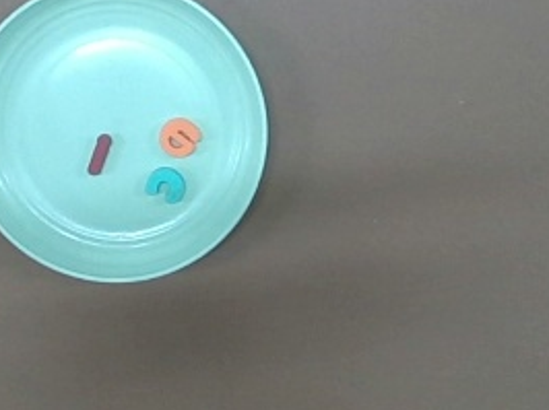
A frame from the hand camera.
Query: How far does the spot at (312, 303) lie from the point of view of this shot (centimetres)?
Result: 56.3 centimetres.
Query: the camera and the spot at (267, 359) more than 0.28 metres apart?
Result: Yep.
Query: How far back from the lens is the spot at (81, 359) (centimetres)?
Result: 56.0 centimetres.
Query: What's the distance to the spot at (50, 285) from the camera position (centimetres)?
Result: 54.8 centimetres.
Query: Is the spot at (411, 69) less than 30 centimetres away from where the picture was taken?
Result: Nope.
